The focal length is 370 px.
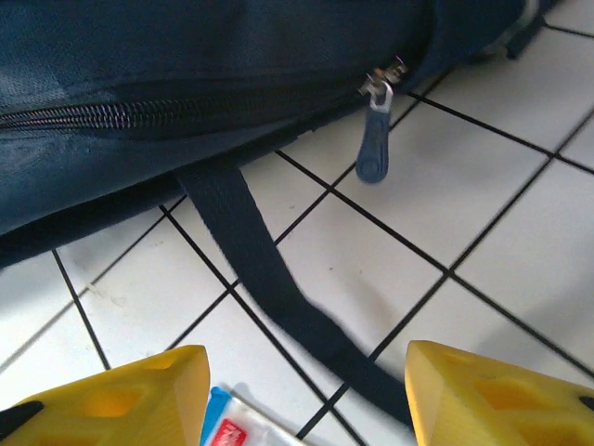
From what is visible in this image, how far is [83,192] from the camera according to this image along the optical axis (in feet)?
0.42

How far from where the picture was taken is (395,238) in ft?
0.76

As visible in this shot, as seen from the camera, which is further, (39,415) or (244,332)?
(244,332)

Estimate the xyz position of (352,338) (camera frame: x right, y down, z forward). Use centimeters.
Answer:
(3.2, 6.4, 21.0)

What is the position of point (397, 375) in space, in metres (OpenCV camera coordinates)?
(0.054, 0.079, 0.193)

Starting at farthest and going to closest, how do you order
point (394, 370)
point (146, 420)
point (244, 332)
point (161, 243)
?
point (161, 243) → point (244, 332) → point (394, 370) → point (146, 420)

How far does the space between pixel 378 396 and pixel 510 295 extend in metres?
0.09

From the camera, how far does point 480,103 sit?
0.26 meters

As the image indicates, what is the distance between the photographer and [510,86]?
0.837ft

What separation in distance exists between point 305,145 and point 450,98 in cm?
11.2

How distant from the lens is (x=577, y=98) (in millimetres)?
235

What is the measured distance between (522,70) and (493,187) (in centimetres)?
10.1

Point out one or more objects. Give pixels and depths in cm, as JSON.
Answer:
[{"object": "strap", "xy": [251, 242], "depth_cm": 16.4}]

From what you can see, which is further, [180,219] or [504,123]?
[180,219]

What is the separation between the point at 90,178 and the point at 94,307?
20.0 centimetres

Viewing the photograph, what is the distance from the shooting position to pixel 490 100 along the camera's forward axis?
0.837 feet

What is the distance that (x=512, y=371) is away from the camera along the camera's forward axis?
71 mm

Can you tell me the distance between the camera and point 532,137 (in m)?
0.23
